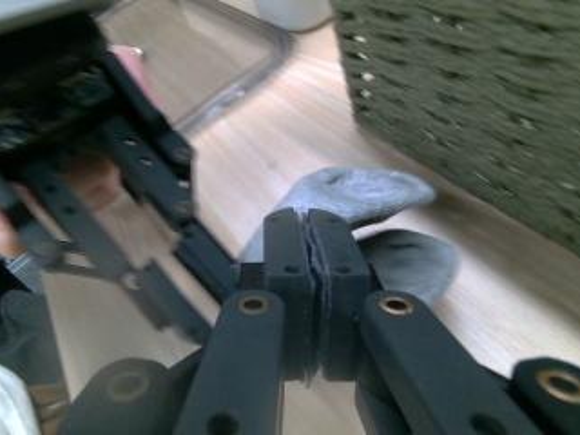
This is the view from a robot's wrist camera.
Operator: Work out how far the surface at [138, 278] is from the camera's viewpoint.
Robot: 13.2 cm
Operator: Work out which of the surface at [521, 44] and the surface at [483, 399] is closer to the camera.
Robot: The surface at [483, 399]
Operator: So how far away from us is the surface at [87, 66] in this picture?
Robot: 14.4 cm
